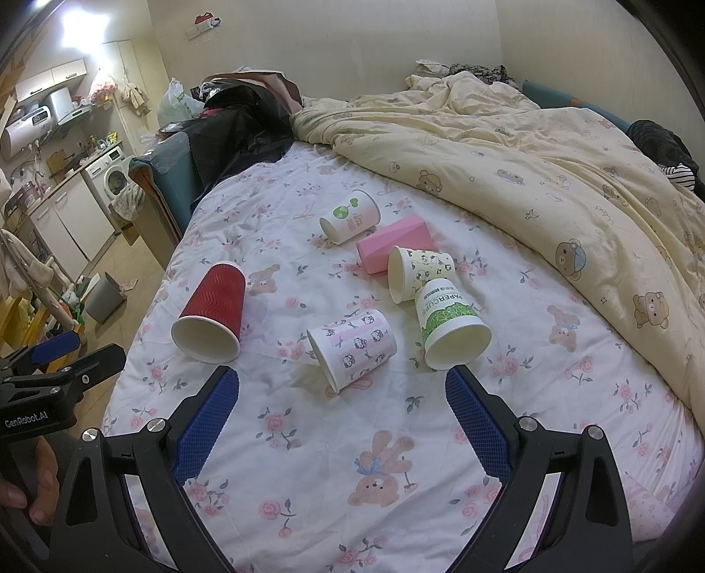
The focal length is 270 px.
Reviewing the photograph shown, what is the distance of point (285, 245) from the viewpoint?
1.465 ft

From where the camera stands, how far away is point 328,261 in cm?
40.6

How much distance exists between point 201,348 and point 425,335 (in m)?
0.26

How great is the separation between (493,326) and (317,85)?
1.52 metres

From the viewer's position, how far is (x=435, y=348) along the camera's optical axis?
0.795ft

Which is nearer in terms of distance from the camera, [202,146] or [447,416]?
[447,416]

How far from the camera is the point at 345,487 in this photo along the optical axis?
196mm

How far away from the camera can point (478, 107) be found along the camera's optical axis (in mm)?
706

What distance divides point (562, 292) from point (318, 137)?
30.46 inches

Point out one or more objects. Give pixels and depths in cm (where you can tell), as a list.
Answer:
- cartoon-print cup [417,273]: 29.5 cm
- grey bin [104,298]
- pink box [392,247]: 32.5 cm
- green-print cup [450,324]: 23.2 cm
- pink-patterned cup [353,346]: 23.7 cm
- cream bear-print duvet [551,176]: 37.1 cm

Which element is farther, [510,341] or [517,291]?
[517,291]

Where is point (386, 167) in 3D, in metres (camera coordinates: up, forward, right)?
(0.265, 0.525, 0.095)

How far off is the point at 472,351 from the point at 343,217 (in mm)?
262

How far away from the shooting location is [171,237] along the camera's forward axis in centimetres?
57.5

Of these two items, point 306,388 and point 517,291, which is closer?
point 306,388

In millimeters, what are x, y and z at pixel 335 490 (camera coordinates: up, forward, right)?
(-174, 195, -5)

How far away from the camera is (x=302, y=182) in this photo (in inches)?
22.98

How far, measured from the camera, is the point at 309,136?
2.609 feet
